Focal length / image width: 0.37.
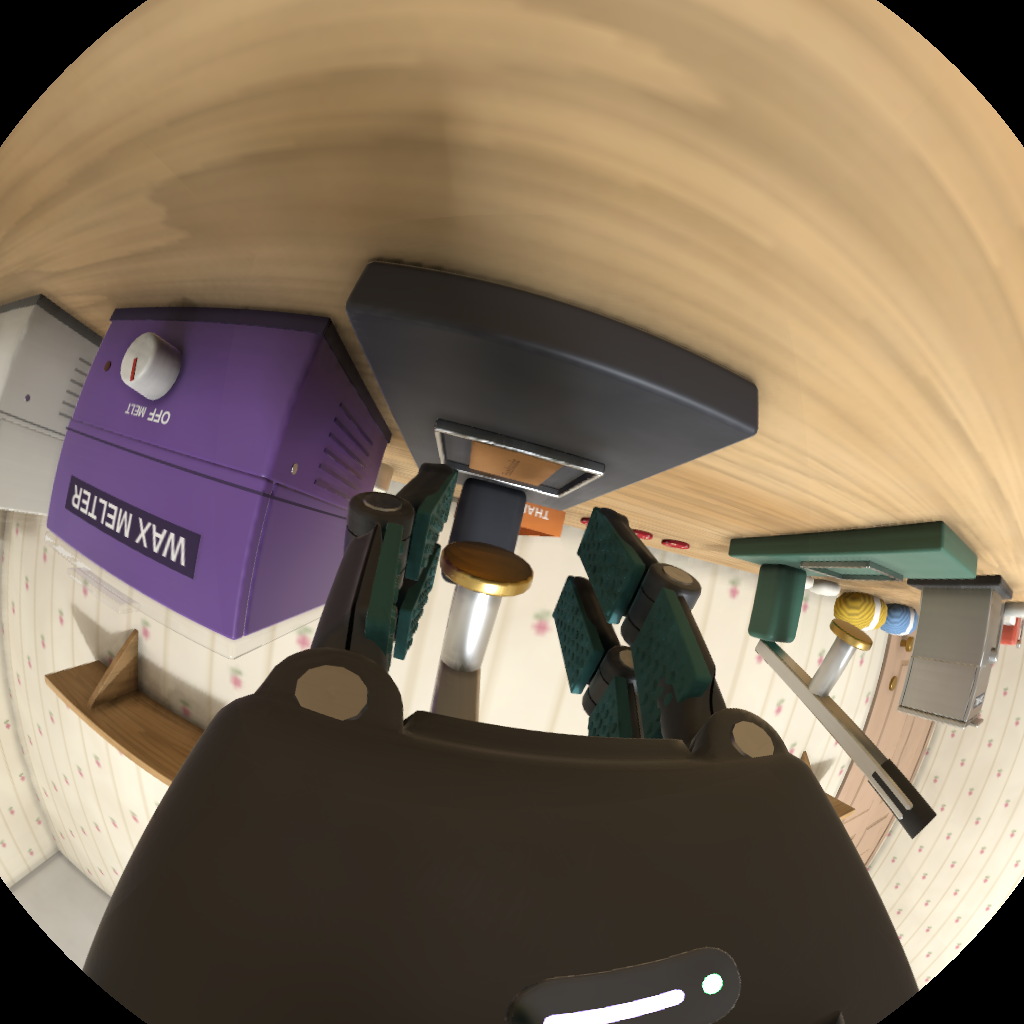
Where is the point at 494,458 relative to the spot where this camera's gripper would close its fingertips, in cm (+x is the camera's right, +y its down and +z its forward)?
(-0.8, -4.7, 6.7)

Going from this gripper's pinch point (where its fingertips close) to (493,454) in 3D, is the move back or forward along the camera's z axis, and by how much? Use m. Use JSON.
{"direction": "forward", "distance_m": 0.060}

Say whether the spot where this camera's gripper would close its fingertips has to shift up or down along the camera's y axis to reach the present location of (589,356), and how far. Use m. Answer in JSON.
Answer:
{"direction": "up", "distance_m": 0.061}

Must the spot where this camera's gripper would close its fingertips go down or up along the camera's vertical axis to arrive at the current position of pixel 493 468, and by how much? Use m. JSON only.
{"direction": "up", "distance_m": 0.045}

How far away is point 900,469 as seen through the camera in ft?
0.350

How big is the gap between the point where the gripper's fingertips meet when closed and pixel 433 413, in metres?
0.077

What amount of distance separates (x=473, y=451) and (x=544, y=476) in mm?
43

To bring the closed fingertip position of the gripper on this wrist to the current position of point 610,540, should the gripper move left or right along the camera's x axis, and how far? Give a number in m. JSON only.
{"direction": "right", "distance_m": 0.032}

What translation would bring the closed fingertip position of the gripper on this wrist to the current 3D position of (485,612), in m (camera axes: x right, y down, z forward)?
(-0.012, 0.030, 0.056)

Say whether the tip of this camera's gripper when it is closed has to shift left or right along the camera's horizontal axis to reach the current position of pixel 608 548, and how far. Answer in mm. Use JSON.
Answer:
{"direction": "right", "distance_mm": 31}

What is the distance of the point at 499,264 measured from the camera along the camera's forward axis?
8.6 centimetres

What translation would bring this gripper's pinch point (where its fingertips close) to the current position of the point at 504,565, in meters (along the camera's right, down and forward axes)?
(-0.003, 0.007, 0.058)

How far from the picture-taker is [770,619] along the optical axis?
309 mm

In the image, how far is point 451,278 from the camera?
3.55 inches

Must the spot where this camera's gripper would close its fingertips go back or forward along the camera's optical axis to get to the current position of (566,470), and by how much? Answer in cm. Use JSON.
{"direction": "forward", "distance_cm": 7.2}

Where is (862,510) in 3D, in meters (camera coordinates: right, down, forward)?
(0.221, -0.001, 0.166)

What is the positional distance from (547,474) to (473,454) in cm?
4.1

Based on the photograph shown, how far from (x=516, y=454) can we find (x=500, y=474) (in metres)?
0.052

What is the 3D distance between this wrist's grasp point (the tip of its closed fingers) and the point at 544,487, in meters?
0.124

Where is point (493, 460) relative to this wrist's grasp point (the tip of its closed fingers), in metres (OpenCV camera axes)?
(-0.009, -0.047, 0.072)
